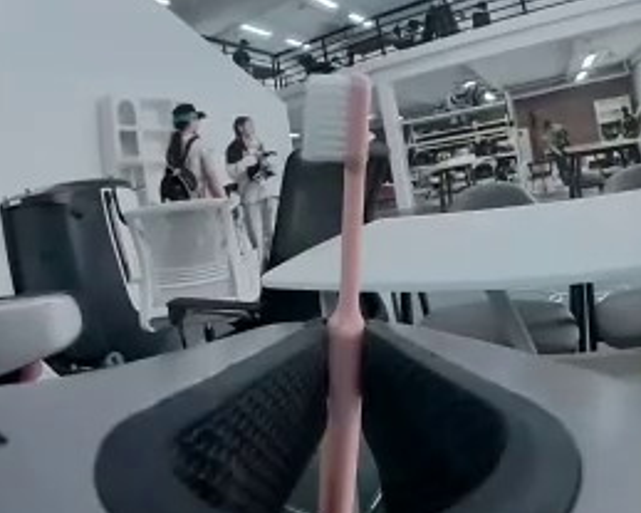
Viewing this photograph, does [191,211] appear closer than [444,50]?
Yes

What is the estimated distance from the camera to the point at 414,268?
60.0cm

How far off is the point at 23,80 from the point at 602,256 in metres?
3.219

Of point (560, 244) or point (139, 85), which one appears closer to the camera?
point (560, 244)

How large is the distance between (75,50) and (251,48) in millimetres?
5113

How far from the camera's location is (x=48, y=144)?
2.357m

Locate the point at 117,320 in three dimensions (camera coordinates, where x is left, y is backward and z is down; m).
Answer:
(1.093, -1.985, 0.390)

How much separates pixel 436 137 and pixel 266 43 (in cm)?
433.8

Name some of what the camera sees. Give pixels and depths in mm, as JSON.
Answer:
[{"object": "pink toothbrush", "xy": [345, 385], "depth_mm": 113}]

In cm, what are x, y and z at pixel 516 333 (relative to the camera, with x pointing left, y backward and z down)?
(-40.9, -76.1, 18.1)

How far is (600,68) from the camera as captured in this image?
435.4cm

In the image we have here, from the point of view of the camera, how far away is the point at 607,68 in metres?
4.287

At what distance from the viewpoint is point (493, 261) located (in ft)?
1.793

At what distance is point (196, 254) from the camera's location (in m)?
1.606

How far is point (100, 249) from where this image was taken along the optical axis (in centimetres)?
191.6

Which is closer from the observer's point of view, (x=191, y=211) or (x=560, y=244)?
(x=560, y=244)

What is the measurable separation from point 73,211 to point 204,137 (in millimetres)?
1206

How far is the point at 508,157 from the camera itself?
16.120ft
